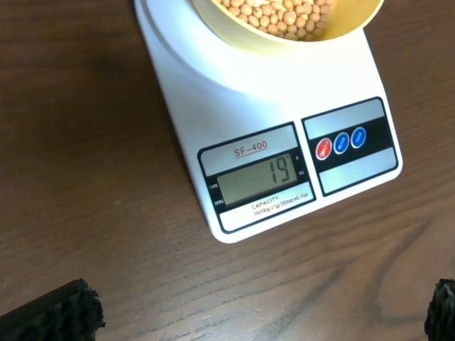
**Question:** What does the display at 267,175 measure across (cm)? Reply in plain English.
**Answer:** The estimated width of the display at 267,175 is 1.8 cm.

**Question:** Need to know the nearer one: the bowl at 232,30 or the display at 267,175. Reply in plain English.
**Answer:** Between the bowl at 232,30 and the display at 267,175, the one closer to the camera is the bowl.

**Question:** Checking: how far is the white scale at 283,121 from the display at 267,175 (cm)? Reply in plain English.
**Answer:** The white scale at 283,121 and the display at 267,175 are 3.7 cm apart.

